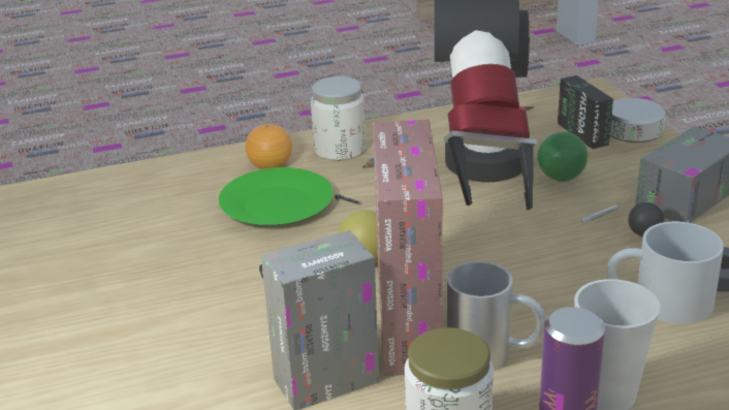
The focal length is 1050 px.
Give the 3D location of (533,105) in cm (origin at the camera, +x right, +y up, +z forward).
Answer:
(26.2, 15.4, 163.7)

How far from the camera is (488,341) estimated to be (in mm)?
1068

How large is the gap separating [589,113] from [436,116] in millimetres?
243

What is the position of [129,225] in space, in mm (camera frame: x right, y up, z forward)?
(-309, -27, 1369)

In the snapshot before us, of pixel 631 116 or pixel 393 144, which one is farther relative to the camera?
pixel 631 116

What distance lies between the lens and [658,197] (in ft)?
4.38

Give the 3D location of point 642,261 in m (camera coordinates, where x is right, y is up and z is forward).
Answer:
(0.304, -0.062, 1.153)

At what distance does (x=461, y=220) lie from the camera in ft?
4.43

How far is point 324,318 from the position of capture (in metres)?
1.01

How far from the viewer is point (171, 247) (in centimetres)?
131.9

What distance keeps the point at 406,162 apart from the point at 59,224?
1.840 ft

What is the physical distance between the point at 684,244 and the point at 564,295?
0.476 feet

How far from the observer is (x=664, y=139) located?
1523 mm

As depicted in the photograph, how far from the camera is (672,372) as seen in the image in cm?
108.0

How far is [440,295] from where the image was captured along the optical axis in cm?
103.9

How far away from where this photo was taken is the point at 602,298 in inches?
40.73

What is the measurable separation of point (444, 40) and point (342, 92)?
11.17 inches

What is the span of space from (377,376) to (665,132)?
692 mm

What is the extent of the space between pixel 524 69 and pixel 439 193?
0.43 metres
